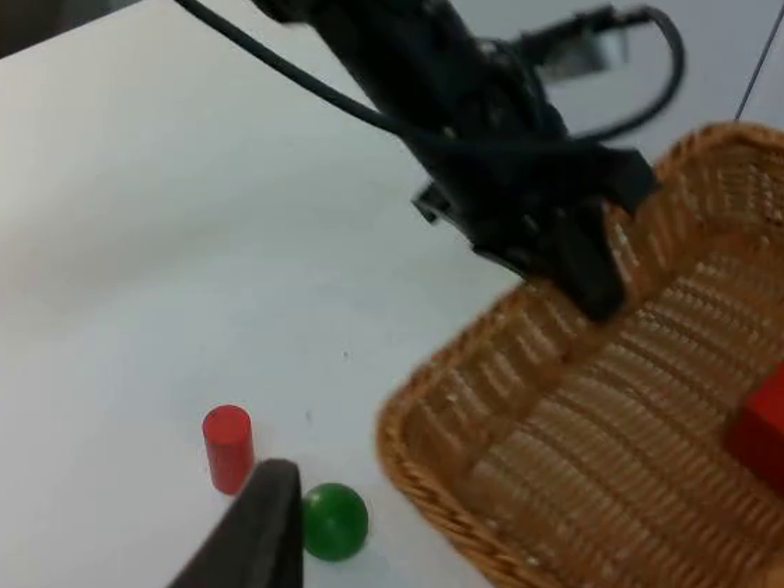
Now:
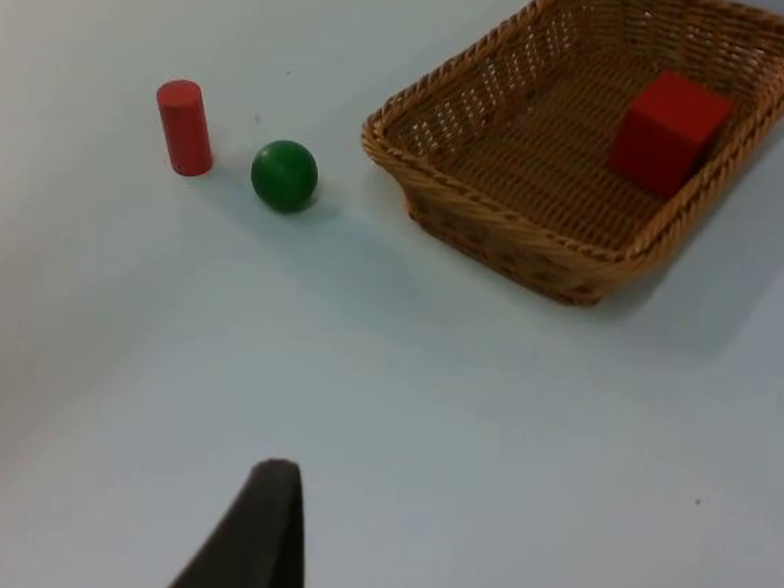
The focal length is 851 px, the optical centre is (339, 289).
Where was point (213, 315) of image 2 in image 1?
out of view
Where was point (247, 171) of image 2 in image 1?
hidden
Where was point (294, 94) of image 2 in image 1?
[349, 382]
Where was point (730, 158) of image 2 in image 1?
out of view
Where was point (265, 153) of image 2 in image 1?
[314, 497]
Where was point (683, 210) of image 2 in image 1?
out of view
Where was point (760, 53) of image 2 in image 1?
out of view
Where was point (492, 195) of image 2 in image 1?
[559, 563]
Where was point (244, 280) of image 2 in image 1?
out of view
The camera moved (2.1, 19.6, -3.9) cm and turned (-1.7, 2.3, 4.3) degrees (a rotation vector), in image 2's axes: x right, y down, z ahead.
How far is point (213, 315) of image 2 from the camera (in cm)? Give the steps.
Same point in image 1: out of view, so can't triangulate
Depth ≈ 50.3 cm
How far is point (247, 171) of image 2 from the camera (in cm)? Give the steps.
Same point in image 1: hidden, so can't triangulate
Depth ≈ 58.9 cm
